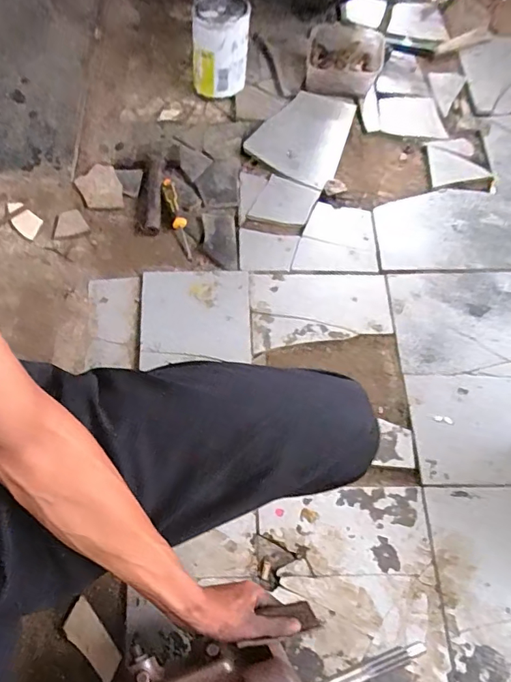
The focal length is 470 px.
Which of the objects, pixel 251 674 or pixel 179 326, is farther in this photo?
pixel 179 326

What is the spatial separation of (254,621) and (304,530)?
23.6 cm

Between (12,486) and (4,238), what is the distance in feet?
2.294

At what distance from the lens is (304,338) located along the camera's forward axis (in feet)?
2.807

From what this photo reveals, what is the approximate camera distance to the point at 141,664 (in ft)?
1.406

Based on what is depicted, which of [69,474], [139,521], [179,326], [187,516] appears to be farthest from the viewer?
[179,326]

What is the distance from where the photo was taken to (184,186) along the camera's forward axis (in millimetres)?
1004

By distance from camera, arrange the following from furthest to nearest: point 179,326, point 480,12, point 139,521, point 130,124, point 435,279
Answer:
1. point 480,12
2. point 130,124
3. point 435,279
4. point 179,326
5. point 139,521

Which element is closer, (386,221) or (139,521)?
(139,521)

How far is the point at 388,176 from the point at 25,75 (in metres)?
0.793

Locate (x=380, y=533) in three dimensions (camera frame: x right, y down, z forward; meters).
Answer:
(0.181, 0.289, 0.681)

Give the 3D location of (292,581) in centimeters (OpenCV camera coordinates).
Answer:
(5.5, 34.7, 62.8)

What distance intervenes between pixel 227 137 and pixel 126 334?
1.661ft

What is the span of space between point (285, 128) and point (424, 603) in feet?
3.026

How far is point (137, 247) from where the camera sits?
3.041 feet

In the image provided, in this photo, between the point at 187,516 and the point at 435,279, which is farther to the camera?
the point at 435,279

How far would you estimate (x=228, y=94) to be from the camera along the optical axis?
1158mm

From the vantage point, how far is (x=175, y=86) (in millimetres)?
1188

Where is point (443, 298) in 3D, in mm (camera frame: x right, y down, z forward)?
(313, -51, 936)

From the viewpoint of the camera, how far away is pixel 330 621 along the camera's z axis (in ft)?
1.978

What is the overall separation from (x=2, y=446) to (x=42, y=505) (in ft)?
0.212

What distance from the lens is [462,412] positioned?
81.6cm

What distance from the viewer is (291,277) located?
0.920 m
